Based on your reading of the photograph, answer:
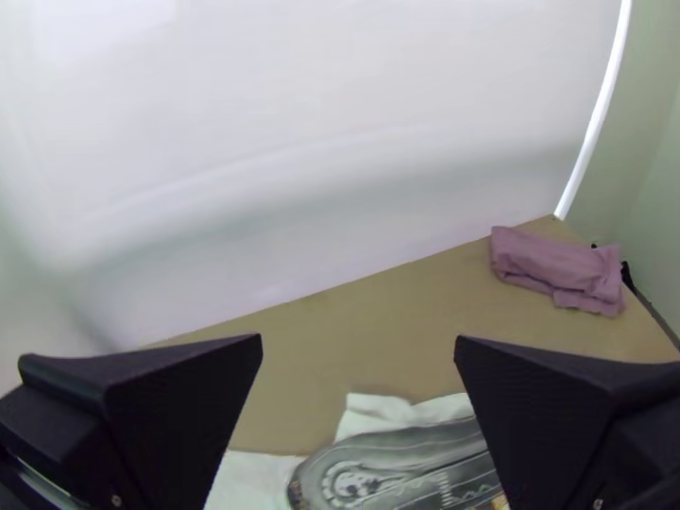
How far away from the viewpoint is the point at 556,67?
50.8cm

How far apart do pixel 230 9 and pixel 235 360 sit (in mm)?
385

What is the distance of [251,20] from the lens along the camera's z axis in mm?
304

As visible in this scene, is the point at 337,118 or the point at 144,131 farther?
the point at 337,118

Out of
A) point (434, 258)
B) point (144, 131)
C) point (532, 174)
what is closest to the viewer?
point (144, 131)

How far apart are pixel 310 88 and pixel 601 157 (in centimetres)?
91.8

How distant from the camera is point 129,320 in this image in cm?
51.0

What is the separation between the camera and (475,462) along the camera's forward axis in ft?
0.942

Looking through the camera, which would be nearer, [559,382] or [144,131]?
[559,382]

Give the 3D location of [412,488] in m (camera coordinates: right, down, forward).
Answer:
(0.072, 0.245, 0.271)

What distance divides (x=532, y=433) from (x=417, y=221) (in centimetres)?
61.5

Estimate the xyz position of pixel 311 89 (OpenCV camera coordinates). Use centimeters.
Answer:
(-4.1, -22.3, 39.8)

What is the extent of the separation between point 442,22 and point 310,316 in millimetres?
509

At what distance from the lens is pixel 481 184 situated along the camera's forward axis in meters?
0.662

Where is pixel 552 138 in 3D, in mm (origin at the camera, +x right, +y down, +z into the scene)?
(534, -302, 663)

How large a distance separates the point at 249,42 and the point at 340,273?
45.8cm

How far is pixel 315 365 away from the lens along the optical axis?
451mm

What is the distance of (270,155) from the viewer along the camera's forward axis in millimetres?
441

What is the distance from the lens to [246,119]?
0.391 meters

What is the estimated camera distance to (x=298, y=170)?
1.562ft

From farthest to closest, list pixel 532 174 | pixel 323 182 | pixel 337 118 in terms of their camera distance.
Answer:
1. pixel 532 174
2. pixel 323 182
3. pixel 337 118

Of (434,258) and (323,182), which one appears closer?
(323,182)

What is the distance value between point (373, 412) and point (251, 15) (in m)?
0.511
